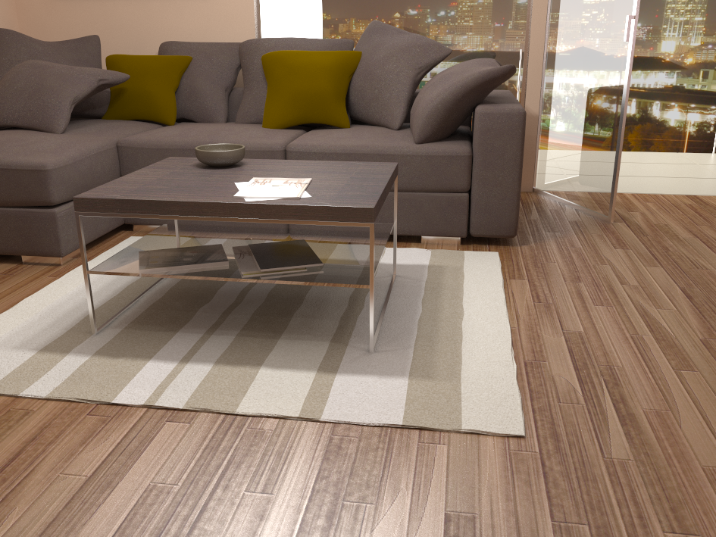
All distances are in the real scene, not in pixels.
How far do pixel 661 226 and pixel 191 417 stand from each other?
126 inches

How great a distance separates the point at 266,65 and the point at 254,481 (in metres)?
3.08

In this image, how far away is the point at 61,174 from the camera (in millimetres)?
3348

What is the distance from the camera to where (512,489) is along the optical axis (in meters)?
1.75

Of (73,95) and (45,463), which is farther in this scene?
(73,95)

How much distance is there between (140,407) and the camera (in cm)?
214

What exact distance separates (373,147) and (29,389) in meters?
2.11

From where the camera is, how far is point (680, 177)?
5488 millimetres

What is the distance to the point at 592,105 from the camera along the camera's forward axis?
425cm

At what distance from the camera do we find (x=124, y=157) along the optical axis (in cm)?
386

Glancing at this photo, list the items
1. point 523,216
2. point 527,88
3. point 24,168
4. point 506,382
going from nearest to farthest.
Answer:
point 506,382, point 24,168, point 523,216, point 527,88

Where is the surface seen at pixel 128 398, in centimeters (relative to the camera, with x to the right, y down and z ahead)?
(-74, 42, 218)

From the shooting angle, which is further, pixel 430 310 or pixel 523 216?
pixel 523 216

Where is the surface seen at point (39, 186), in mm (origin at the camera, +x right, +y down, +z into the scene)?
(-1560, -400, 3291)

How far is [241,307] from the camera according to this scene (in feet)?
9.54

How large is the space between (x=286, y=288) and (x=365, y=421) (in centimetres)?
118

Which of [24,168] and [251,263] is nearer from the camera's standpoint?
[251,263]

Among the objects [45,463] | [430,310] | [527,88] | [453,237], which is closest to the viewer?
[45,463]

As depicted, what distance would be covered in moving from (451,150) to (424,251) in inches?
22.0

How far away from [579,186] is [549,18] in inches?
47.1

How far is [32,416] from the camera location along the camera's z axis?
6.87 ft

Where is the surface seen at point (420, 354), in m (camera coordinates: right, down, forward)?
(0.23, 0.32, 2.46)

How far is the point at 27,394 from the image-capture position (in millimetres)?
2201
